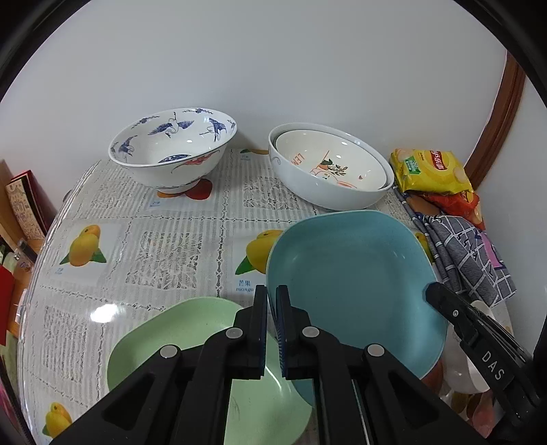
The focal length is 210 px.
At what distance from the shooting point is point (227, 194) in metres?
0.28

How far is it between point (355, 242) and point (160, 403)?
17.8 cm

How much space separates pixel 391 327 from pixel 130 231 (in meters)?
0.29

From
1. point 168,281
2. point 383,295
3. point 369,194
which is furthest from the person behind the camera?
point 369,194

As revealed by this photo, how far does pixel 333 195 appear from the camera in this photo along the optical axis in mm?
236

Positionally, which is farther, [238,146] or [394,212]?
[238,146]

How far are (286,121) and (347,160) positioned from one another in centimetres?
13.1

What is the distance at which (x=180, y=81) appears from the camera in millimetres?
251

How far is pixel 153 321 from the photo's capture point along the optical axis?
5.54 inches

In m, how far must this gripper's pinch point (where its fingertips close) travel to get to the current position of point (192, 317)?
0.07

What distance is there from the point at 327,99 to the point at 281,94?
0.08 meters

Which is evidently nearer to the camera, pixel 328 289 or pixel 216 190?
pixel 328 289

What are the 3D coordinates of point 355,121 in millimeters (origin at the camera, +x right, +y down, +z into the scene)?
(165, -228, 340)

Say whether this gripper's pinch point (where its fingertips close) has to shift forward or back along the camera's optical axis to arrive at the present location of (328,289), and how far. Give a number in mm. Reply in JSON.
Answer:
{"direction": "forward", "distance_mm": 24}

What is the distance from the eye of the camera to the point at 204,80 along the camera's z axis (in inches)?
10.18

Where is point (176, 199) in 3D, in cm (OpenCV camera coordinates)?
(-12.8, -5.2, 26.4)

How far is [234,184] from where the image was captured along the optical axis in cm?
29.9

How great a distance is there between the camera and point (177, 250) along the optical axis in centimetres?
21.7

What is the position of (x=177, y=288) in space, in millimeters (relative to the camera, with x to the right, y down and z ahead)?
(-92, 50, 189)

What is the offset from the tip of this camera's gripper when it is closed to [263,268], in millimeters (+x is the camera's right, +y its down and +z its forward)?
(-7, -3, 83)

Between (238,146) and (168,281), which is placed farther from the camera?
(238,146)

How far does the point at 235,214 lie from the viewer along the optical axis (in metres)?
0.26

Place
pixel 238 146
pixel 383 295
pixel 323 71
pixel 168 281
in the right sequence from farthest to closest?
pixel 238 146
pixel 323 71
pixel 168 281
pixel 383 295

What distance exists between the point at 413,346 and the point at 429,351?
0.053 ft

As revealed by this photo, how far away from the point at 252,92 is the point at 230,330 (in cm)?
35.0

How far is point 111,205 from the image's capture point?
23.9 cm

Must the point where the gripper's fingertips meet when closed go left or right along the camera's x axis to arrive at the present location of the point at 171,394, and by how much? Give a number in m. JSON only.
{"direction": "left", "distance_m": 0.032}
